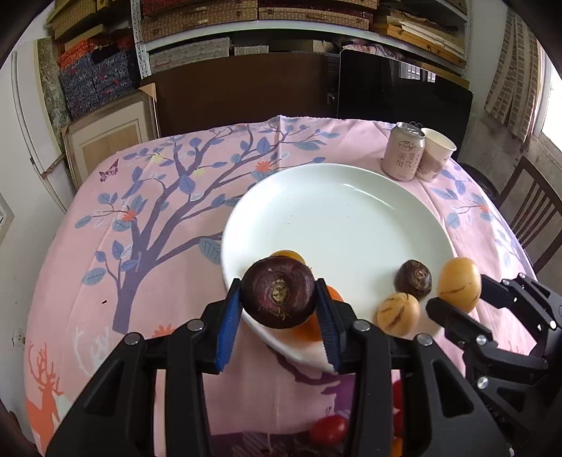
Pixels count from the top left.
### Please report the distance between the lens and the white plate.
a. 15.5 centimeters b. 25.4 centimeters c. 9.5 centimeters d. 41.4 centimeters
b.

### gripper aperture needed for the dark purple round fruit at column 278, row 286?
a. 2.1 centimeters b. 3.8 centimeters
b.

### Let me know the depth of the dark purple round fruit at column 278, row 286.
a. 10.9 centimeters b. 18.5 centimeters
a.

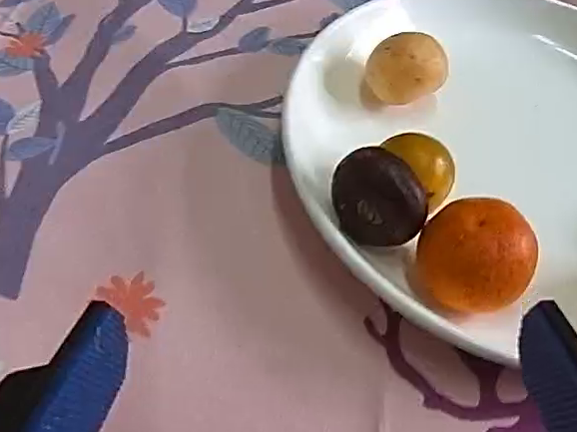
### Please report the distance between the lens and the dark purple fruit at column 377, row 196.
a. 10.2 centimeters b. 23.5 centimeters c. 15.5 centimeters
b.

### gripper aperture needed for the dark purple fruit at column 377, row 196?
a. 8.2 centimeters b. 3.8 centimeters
b.

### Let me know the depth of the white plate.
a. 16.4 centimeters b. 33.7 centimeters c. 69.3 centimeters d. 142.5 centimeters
b.

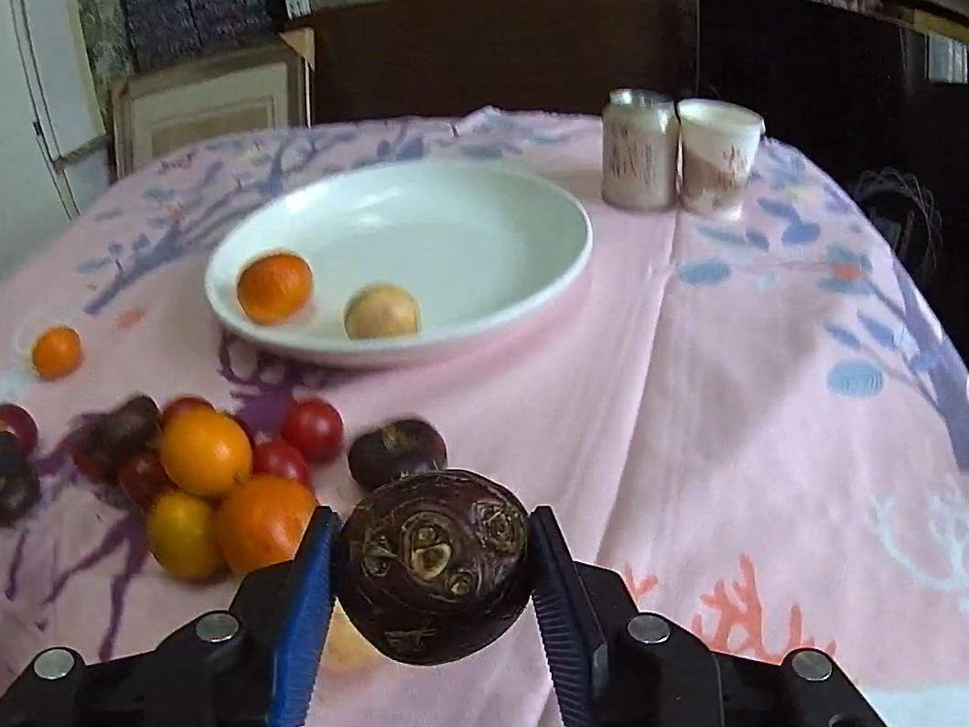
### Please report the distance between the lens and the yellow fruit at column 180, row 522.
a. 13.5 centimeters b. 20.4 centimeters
b.

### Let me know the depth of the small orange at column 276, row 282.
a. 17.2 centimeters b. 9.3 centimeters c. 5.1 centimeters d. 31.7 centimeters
d.

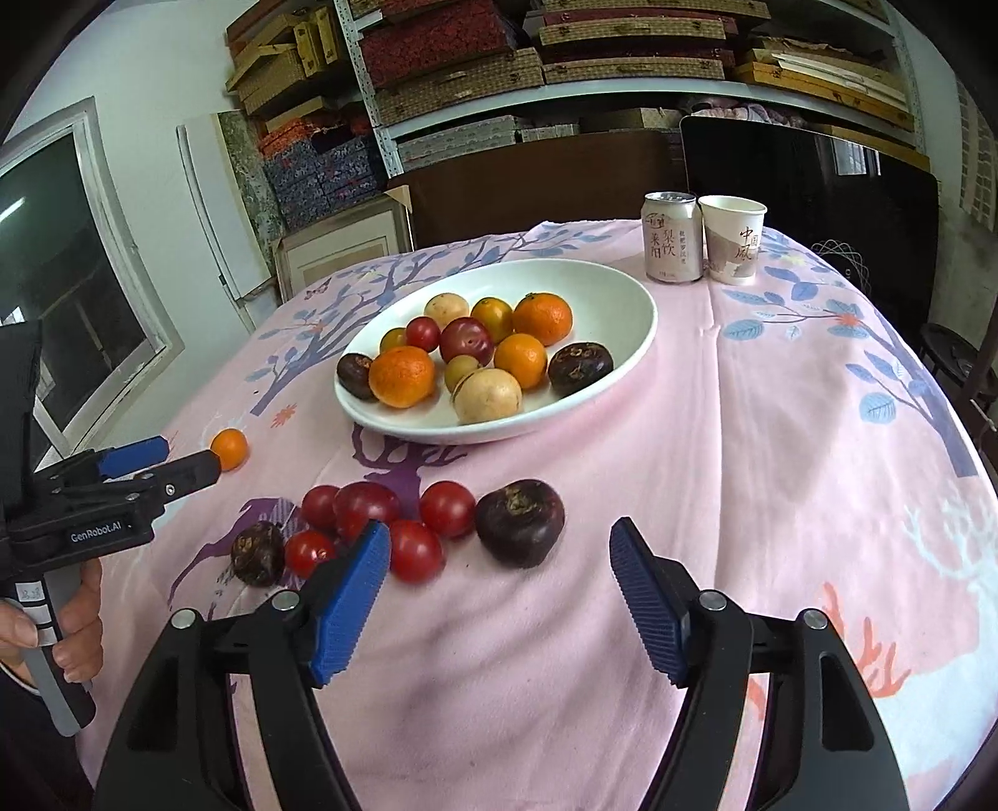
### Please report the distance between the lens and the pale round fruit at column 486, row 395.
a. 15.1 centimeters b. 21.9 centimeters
b.

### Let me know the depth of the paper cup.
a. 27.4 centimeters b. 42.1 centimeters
a.

